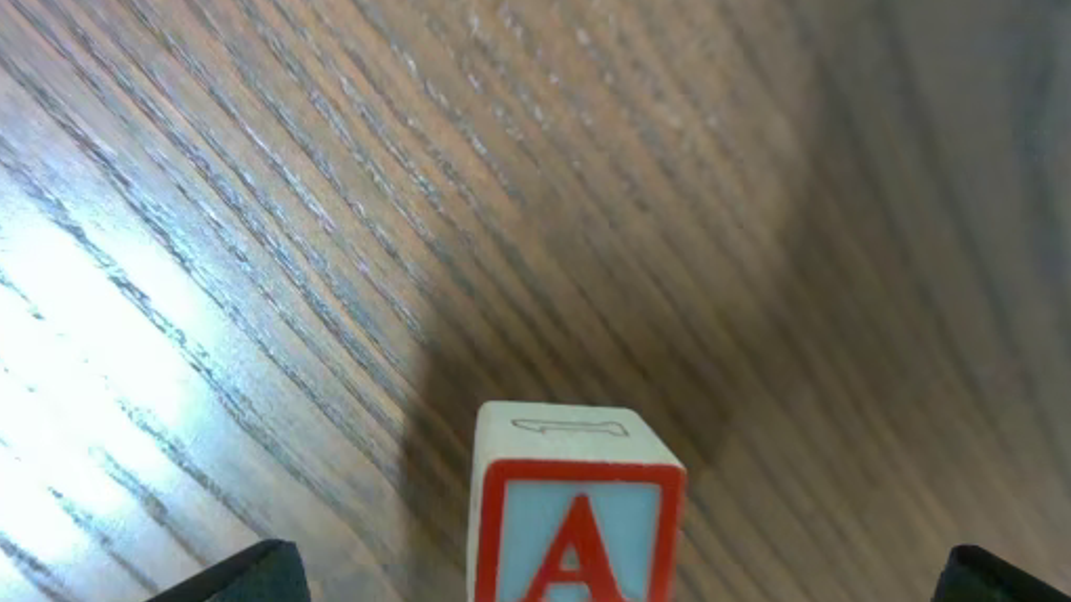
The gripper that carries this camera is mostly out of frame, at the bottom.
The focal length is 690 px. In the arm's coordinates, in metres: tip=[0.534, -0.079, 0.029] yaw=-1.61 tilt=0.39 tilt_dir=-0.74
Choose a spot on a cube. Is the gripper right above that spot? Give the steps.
Cube: at (578, 475)
Where the gripper would land: (598, 561)
Error right in the image ~ -0.004 m
Error up in the image ~ 0.013 m
Image right, in the arm's axes = (cos(yaw), sin(yaw)) = (cos(-1.61), sin(-1.61)) = (-0.039, -0.999)
Image up, in the arm's axes = (-sin(yaw), cos(yaw)) = (0.999, -0.039)
Move = error right * image right + error up * image up = -0.004 * (-0.039, -0.999) + 0.013 * (0.999, -0.039) = (0.013, 0.003) m
Goal = tip + move = (0.534, -0.079) + (0.013, 0.003) = (0.547, -0.076) m
Distance to move = sqrt(0.013**2 + 0.003**2) = 0.013 m
Lined up (within 0.02 m)? 0.013 < 0.02, so yes
